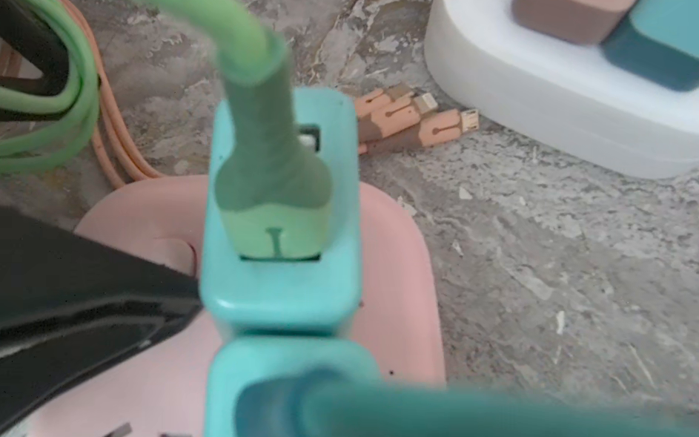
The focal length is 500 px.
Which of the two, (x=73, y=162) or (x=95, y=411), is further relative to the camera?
(x=73, y=162)

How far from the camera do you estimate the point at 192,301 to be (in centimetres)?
10.2

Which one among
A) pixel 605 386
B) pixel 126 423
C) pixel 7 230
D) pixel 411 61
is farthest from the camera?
pixel 411 61

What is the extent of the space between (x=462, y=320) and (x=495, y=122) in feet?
0.214

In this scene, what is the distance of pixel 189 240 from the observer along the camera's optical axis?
0.123 m

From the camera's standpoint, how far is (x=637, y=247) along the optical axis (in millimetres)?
168

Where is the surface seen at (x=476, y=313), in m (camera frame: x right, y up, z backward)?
(0.036, -0.027, -0.157)

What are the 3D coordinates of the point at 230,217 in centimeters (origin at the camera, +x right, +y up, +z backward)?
(-1.6, 0.0, -6.4)

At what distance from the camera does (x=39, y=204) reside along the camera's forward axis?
15.5 cm

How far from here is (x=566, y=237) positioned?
167 mm

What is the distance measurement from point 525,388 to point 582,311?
28 mm

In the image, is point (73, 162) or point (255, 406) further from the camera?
point (73, 162)

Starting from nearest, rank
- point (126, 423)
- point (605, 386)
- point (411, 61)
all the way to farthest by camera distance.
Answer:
point (126, 423), point (605, 386), point (411, 61)

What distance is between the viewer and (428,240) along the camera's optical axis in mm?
163

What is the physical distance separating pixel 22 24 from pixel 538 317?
162mm

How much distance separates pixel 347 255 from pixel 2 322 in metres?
0.046

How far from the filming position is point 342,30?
0.187 meters

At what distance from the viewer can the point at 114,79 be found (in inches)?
6.82

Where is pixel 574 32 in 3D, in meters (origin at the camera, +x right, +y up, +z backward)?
(0.058, 0.047, -0.145)

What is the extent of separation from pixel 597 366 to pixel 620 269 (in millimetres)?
29

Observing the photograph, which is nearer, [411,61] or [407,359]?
[407,359]

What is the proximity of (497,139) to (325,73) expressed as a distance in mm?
63

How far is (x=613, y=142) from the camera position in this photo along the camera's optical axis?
16.0cm
